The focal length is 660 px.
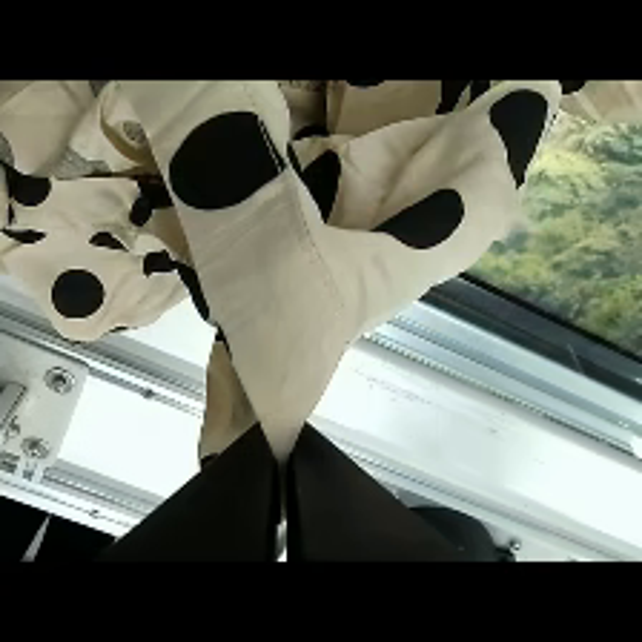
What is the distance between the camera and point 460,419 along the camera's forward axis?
443 millimetres

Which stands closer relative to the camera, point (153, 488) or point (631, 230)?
point (631, 230)

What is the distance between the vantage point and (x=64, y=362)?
0.432 m

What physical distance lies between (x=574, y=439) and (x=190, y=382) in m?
0.263

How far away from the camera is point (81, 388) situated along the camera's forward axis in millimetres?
444

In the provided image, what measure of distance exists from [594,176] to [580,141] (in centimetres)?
2.1

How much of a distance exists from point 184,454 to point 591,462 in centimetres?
28.5

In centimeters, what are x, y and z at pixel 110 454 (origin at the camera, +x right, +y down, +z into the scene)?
(-12.5, 7.3, 48.8)

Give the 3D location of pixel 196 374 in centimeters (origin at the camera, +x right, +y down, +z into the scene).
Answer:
(-5.5, 1.2, 44.0)

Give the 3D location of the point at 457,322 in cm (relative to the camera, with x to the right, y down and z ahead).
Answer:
(11.0, -2.1, 40.6)

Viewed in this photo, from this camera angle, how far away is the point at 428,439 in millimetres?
455

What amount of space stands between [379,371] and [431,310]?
52mm

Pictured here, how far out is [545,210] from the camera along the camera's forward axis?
360mm

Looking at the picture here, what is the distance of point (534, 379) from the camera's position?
0.425 meters

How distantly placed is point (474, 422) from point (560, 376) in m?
0.062

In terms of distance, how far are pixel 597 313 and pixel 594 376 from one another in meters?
0.048

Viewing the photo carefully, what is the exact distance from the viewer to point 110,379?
44.5 centimetres

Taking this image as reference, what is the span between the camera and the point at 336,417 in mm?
449

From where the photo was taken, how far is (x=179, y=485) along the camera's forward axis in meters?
0.497

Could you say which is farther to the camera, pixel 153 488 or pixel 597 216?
pixel 153 488
